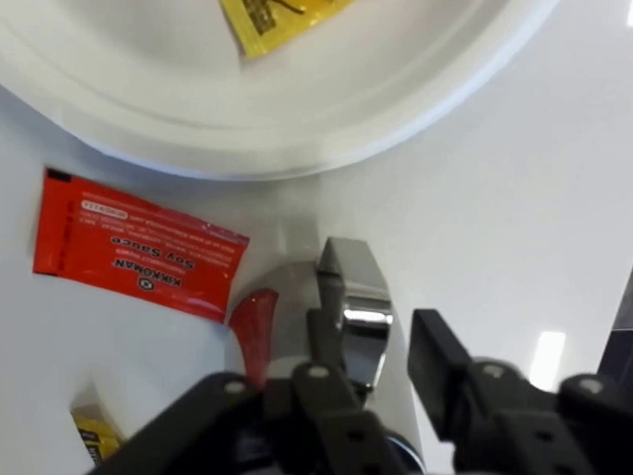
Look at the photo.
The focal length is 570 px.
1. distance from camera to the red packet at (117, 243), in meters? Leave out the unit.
0.241
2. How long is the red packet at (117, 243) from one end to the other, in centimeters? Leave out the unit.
8.3
